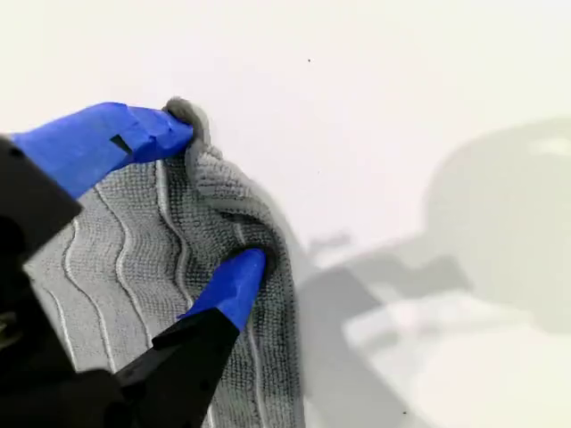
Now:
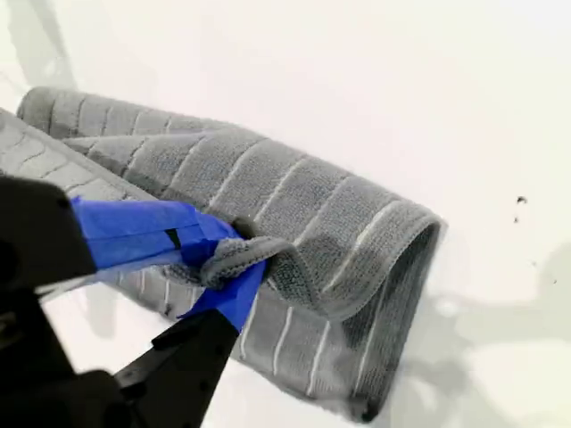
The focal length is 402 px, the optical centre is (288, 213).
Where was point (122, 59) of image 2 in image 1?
out of view
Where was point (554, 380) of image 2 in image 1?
out of view
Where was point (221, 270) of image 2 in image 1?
moved
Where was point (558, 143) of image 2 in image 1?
out of view
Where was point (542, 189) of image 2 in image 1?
out of view
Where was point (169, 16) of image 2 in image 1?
out of view
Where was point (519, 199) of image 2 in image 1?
out of view
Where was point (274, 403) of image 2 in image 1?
out of view
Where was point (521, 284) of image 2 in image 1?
out of view
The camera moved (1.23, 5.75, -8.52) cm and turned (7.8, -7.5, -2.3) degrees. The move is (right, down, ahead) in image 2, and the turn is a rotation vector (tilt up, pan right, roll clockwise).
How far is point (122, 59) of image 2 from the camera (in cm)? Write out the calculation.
Match in image 1: out of view, so can't triangulate
Estimated depth ≈ 25.5 cm
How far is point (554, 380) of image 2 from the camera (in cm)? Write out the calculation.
Match in image 1: out of view, so can't triangulate
Estimated depth ≈ 18.0 cm
